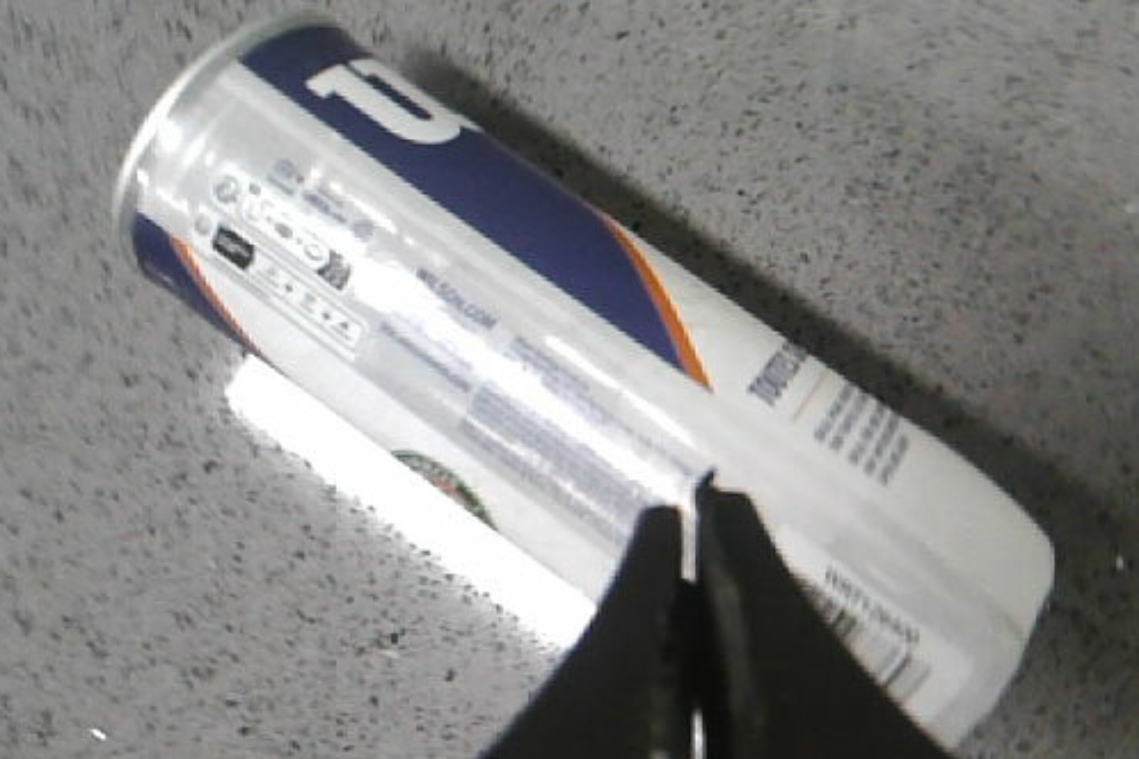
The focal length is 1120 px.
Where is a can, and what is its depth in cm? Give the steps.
Location: (479, 316)
Edges: (161, 100), (1005, 685)
Size in pixels = √((1005 - 161)² + (685 - 100)²) = 1027 px
Real size ≈ 20.7 cm
Distance from the camera = focal length · real size / size in pixels = 1120 · 20.7 / 1027 = 22.6 cm
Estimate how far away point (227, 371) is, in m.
0.31
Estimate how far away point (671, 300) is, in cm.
23.3
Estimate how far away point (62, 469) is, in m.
0.31
